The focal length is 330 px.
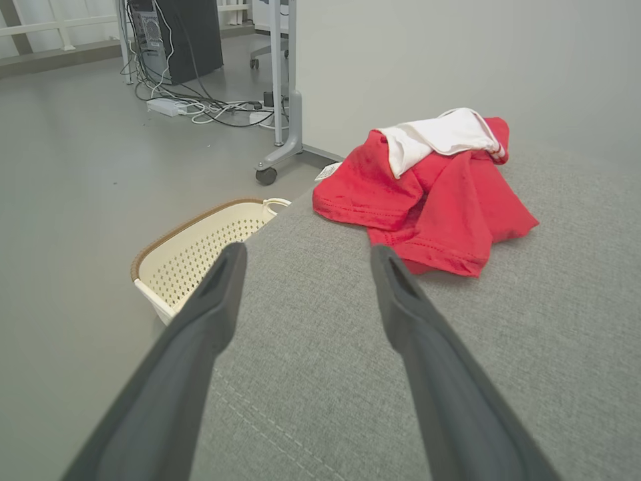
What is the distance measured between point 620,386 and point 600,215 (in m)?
0.171

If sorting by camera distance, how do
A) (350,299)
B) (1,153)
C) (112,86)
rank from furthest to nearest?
(112,86) → (1,153) → (350,299)

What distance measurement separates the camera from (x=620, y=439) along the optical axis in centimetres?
15.7

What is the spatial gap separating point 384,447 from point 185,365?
13.9cm

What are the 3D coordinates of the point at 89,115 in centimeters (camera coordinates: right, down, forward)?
(-106.2, -57.7, 146.1)

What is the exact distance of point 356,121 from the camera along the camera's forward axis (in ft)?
2.984

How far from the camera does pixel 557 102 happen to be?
62.9 centimetres

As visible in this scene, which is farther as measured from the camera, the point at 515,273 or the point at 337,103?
the point at 337,103

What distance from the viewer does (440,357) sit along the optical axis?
69mm

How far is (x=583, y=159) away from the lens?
394mm

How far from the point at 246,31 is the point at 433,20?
2.148 metres

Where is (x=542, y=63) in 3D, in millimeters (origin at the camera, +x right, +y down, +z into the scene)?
(429, -341, 611)

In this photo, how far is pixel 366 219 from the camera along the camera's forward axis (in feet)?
0.886

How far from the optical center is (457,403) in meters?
0.062

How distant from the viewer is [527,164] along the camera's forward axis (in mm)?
364

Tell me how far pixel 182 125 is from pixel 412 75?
100.9cm

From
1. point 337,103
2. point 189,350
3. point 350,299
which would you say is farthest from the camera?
point 337,103

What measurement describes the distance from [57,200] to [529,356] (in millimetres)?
1220

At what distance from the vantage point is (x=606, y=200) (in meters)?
0.305

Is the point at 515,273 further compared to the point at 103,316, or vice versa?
the point at 103,316

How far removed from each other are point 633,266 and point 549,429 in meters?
0.154

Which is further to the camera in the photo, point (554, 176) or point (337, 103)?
point (337, 103)

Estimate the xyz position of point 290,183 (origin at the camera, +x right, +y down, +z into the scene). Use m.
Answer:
(-0.095, -0.183, 1.047)
